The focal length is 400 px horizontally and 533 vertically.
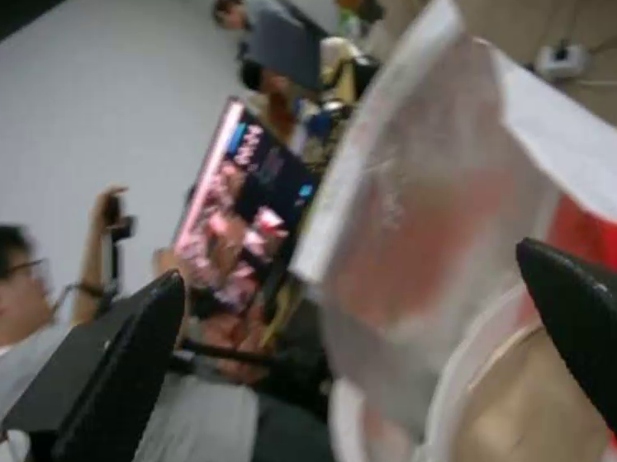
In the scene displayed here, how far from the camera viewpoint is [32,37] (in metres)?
3.98

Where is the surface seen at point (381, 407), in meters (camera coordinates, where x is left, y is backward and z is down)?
(-0.076, -0.415, 0.138)

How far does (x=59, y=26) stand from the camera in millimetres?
4211

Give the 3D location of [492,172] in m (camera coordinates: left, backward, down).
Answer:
(-0.219, -0.471, -0.052)

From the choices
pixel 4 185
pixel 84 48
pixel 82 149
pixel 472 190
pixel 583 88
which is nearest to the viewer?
pixel 472 190

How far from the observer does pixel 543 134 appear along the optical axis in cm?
28.3

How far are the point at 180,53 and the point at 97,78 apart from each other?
1.08 m

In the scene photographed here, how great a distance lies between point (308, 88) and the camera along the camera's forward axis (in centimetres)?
205.7

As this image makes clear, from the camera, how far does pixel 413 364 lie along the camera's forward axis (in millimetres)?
493

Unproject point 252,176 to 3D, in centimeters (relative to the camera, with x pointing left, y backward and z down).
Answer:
(18.7, -135.0, -13.8)

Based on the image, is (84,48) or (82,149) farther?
(84,48)

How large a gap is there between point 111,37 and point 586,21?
177.27 inches

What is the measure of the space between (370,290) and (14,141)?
12.469ft

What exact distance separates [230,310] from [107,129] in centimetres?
286.8

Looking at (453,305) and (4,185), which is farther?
(4,185)

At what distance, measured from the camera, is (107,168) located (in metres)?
3.58

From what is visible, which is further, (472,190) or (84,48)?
(84,48)

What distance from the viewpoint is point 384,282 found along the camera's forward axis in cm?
50.6

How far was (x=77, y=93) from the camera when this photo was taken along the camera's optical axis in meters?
3.86

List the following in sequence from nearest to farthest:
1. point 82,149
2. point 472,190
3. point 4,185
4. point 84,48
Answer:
1. point 472,190
2. point 4,185
3. point 82,149
4. point 84,48

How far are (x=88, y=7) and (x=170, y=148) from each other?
5.904 feet

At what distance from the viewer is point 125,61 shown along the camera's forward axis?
4.37 meters

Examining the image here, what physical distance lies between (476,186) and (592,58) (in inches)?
57.36
